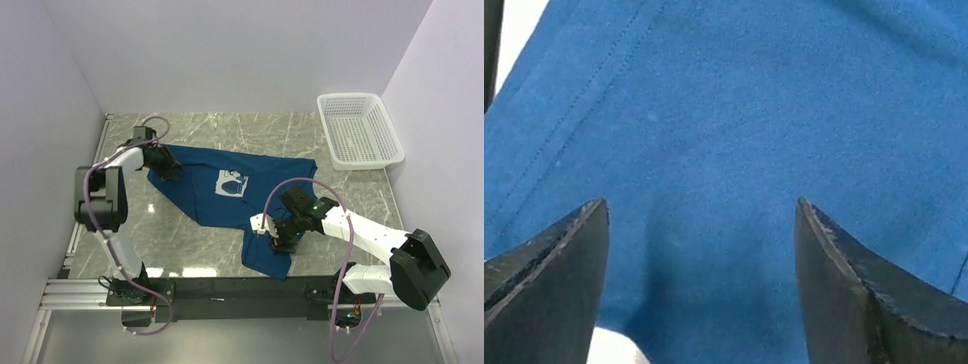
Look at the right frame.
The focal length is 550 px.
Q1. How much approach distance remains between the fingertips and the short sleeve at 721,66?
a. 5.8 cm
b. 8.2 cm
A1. a

